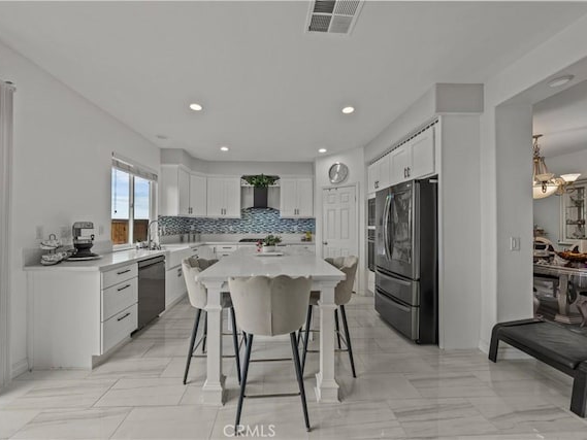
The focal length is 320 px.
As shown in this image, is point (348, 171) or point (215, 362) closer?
point (215, 362)

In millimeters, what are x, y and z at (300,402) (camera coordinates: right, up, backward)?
(47, -1242, -2195)

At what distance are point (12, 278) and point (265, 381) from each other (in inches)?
83.4

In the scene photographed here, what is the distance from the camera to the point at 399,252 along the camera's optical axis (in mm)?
3570

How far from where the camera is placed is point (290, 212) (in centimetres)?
681

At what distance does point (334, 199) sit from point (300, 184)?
1138 mm

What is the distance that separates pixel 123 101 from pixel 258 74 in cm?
164

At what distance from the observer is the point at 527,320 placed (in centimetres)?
290

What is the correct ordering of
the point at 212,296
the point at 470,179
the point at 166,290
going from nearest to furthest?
the point at 212,296 < the point at 470,179 < the point at 166,290

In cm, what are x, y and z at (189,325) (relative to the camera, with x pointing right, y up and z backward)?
(-126, -126, -383)

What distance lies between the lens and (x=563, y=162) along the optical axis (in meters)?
6.50

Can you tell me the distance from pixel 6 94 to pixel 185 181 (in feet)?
11.9

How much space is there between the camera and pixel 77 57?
2.50m

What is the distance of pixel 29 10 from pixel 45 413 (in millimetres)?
2546

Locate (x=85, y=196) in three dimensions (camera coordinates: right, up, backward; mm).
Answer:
(-2250, 257, -3390)

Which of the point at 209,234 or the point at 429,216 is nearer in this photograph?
the point at 429,216

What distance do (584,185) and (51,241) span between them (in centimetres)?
833

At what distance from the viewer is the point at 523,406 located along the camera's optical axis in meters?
2.20

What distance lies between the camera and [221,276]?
2.11 meters

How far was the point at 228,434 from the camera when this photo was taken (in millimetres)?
1848

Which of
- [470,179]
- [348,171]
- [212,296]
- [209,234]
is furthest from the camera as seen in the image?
[209,234]

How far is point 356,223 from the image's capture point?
18.1 ft

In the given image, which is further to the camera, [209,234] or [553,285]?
[209,234]
